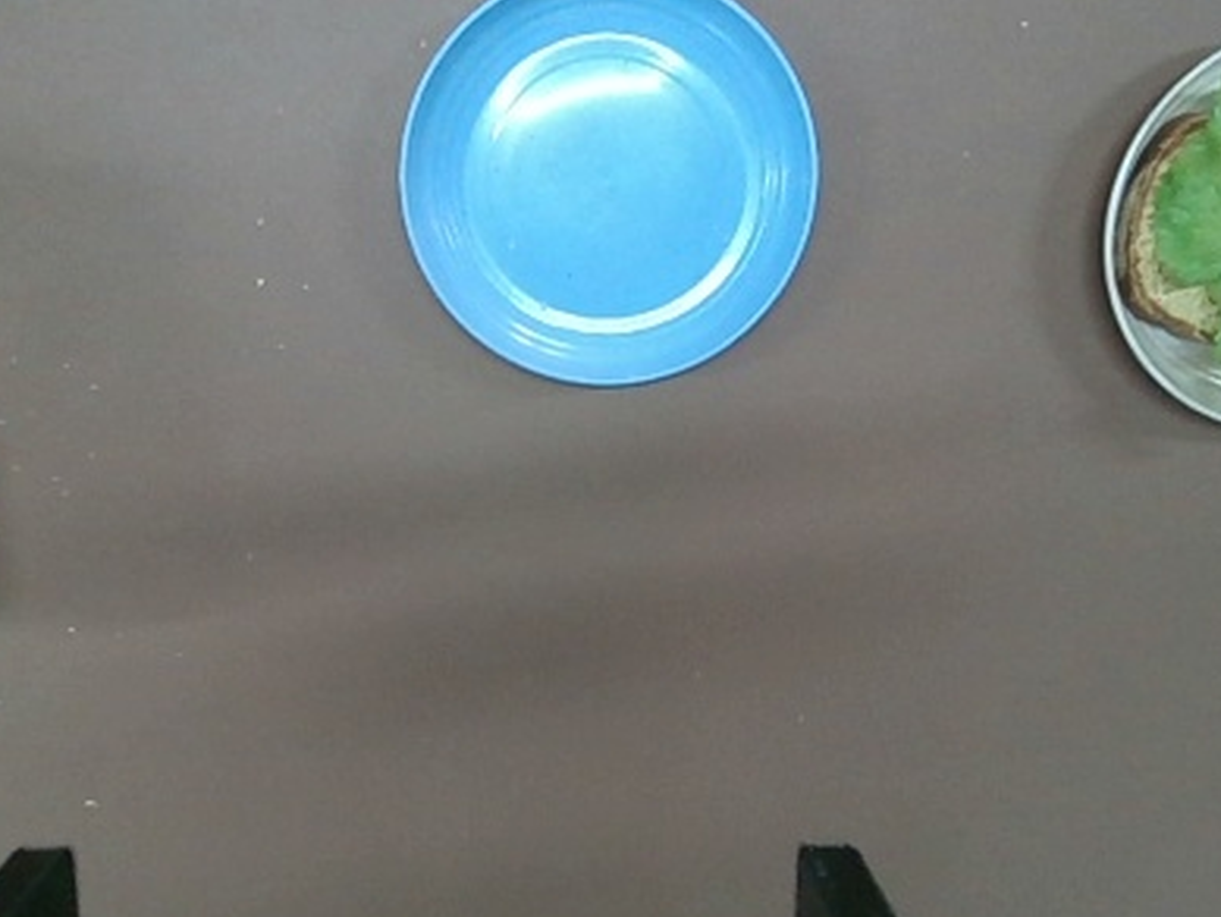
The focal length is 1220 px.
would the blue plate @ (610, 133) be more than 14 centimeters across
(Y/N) Y
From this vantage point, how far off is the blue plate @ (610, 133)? Around 59.0 centimeters
